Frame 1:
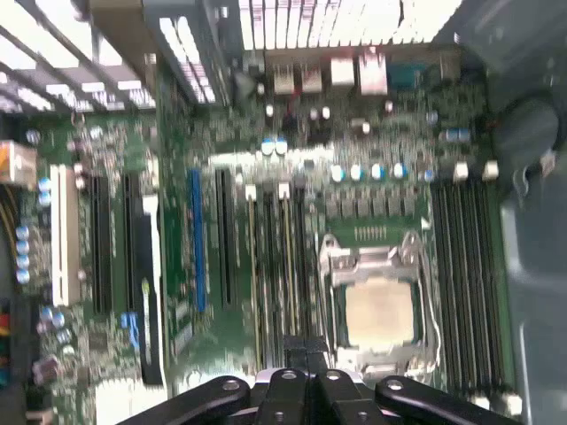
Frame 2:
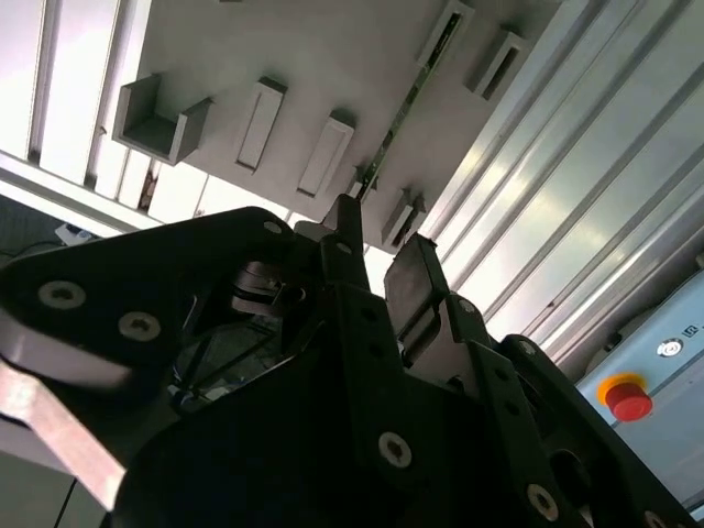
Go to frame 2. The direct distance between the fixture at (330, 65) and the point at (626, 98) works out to 18 cm.
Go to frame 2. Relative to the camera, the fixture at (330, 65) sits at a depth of 26 cm.
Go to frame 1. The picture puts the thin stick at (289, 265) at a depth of 23 cm.
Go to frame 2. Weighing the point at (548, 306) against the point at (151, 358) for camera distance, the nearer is the point at (151, 358).
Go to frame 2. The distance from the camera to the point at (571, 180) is 30 cm.
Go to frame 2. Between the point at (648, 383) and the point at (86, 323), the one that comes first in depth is the point at (86, 323).
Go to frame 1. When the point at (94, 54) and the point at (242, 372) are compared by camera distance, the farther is the point at (242, 372).
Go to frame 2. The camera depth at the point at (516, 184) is 30 cm.
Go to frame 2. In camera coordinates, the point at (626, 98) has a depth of 27 cm.
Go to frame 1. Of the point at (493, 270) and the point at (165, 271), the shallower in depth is the point at (165, 271).
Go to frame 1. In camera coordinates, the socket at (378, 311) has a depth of 23 cm.
